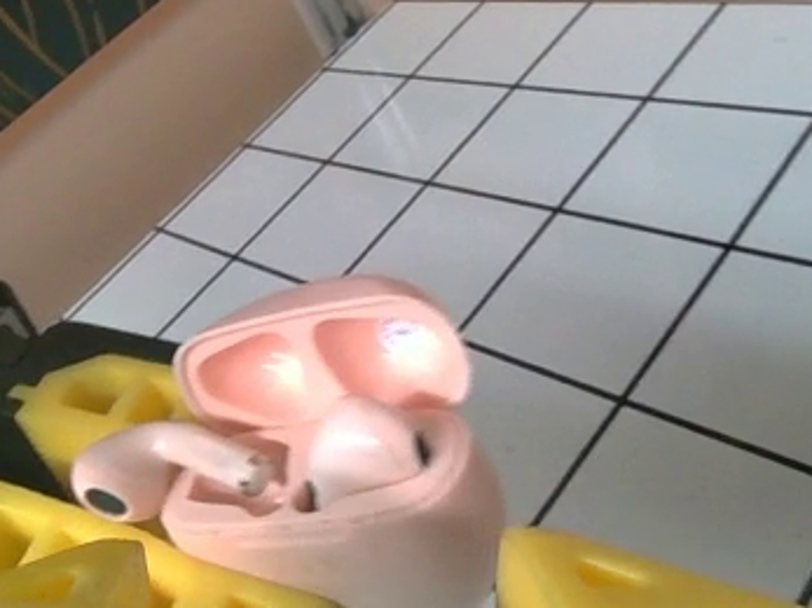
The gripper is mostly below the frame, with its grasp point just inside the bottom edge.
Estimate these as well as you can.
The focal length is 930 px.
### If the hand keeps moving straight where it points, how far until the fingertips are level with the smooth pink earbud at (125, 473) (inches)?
Around 1.5in

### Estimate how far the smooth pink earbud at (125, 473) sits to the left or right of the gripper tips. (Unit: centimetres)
Left 2.8cm

